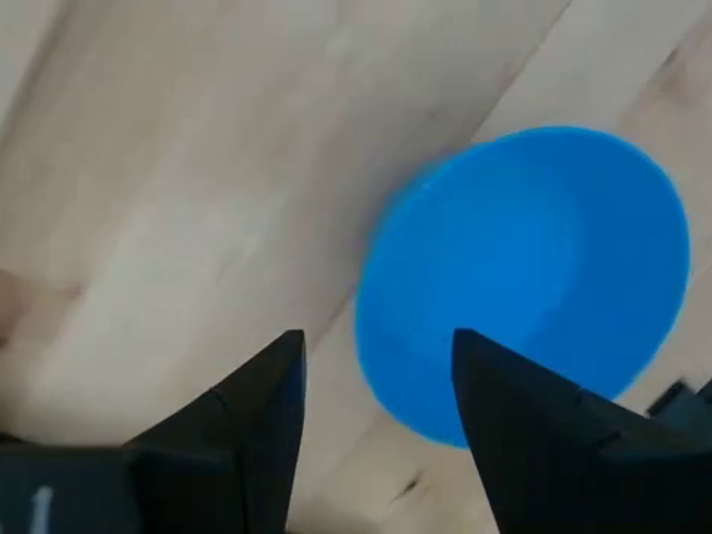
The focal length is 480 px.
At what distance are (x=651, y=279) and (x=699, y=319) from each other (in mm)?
96

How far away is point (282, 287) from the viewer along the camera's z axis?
0.197 metres

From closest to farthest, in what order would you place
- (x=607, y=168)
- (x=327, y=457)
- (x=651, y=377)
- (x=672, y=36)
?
(x=607, y=168)
(x=672, y=36)
(x=327, y=457)
(x=651, y=377)

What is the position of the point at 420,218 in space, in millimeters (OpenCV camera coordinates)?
(25, -19, 190)

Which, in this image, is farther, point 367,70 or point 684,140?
point 684,140

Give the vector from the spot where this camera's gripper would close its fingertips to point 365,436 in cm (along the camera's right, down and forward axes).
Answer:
(-0.2, 6.3, 12.6)

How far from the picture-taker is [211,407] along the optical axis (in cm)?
6.8

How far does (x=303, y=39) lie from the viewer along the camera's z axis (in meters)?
0.164

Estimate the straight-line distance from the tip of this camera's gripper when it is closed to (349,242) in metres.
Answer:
0.092

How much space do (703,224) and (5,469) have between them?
0.900ft

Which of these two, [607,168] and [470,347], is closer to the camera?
[470,347]

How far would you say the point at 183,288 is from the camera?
0.617 feet

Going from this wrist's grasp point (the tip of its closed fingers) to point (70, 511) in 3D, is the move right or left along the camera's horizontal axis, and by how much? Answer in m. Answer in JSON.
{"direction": "left", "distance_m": 0.028}

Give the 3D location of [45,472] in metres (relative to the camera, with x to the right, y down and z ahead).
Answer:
(-0.023, 0.015, 0.034)

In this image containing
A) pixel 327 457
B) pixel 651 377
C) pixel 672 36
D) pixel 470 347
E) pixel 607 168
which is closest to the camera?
pixel 470 347

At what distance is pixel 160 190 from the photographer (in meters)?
0.173

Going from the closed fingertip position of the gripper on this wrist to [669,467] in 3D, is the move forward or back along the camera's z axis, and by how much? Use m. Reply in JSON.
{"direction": "back", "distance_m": 0.062}

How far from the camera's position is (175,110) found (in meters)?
0.164

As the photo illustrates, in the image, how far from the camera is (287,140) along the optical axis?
0.576ft

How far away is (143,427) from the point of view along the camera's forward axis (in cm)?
20.8

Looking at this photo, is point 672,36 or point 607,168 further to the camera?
point 672,36

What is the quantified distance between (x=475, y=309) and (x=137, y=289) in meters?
0.141

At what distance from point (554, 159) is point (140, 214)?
153mm

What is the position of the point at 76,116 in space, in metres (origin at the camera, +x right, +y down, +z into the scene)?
(-0.094, -0.051, 0.158)

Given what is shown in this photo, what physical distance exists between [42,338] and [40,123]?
0.083 metres

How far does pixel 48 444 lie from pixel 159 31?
0.176 meters

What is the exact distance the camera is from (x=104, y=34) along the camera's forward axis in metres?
0.151
